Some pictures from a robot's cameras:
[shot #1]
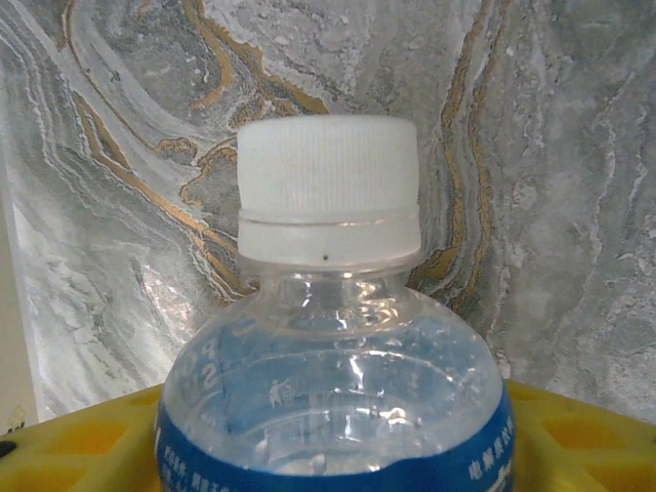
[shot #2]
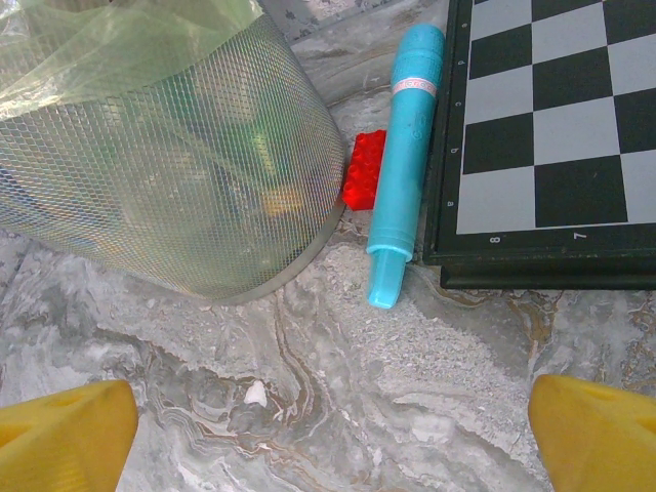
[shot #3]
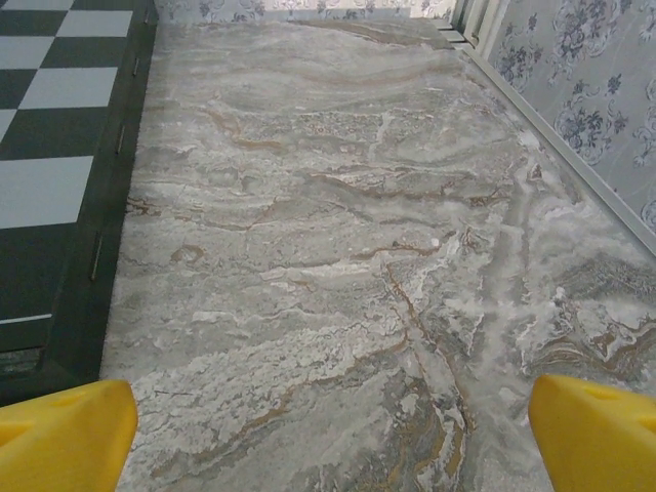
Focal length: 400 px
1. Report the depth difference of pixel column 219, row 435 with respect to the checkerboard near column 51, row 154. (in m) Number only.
-0.028
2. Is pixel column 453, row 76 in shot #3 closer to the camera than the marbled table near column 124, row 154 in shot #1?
No
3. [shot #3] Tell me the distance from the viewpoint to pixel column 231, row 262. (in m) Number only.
0.191
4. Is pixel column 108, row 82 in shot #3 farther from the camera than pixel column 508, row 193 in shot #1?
Yes
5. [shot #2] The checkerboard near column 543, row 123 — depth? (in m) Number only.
0.232
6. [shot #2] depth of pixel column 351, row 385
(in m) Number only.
0.264
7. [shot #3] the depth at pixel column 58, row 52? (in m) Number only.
0.225
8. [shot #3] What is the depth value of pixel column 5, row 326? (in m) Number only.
0.120
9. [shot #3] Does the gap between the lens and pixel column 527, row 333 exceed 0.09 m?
Yes
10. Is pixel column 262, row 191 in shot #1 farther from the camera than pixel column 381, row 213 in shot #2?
No
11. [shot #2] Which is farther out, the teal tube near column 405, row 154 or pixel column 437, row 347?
teal tube near column 405, row 154
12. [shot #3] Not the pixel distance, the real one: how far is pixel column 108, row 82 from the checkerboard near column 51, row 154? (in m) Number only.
0.061
